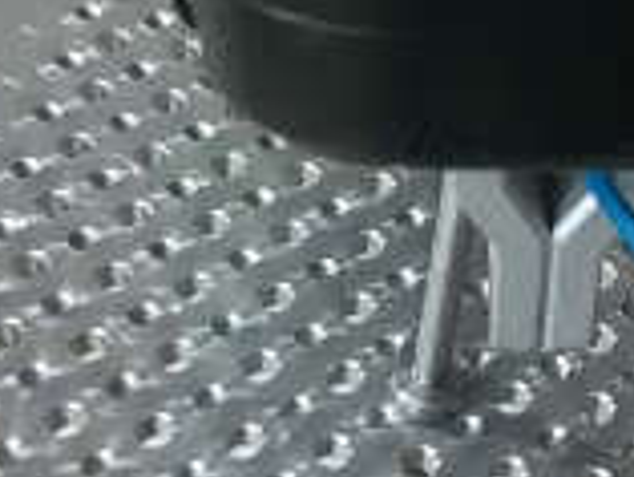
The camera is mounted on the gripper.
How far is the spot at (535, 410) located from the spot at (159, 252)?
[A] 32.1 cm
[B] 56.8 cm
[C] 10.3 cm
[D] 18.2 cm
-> C
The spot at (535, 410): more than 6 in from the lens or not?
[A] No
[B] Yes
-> B
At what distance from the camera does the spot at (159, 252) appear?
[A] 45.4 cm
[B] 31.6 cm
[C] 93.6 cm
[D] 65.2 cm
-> B
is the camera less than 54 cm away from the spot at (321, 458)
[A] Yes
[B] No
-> A
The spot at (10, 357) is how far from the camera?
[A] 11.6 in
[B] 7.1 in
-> A
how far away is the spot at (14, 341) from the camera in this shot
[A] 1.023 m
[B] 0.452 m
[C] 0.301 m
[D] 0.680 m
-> C
